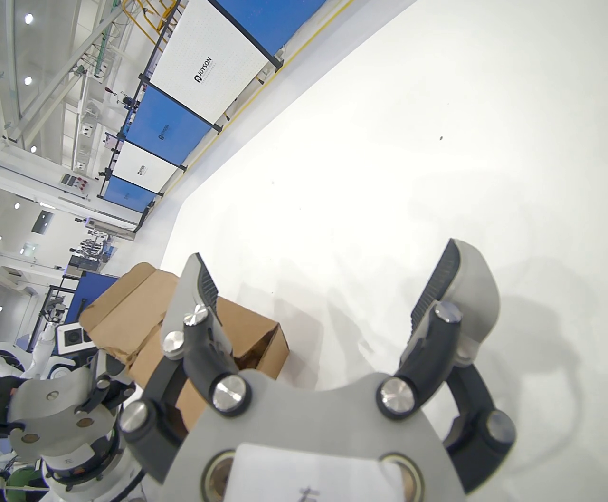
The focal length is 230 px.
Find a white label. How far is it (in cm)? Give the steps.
Location: (262, 473)
Edge pixels: (230, 472), (400, 472)
Apparent span = 400 - 230 = 170 px
True span ≈ 3.4 cm
Distance = focal length · true span / apparent span = 230 · 3.4 / 170 = 4.6 cm
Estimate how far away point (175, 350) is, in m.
0.072
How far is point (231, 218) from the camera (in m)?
0.442
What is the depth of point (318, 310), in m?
0.221
